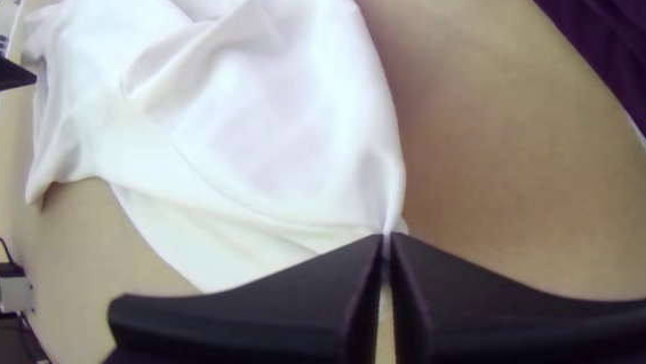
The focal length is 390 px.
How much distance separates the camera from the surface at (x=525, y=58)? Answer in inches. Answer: 7.9 in or so.
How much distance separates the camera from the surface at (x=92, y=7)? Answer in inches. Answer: 13.1 in or so.
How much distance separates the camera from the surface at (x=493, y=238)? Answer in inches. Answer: 8.2 in or so.
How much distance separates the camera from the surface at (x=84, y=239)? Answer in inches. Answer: 15.2 in or so.
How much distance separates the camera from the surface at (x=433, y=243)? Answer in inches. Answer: 8.8 in or so.
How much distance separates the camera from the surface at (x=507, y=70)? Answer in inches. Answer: 8.1 in or so.
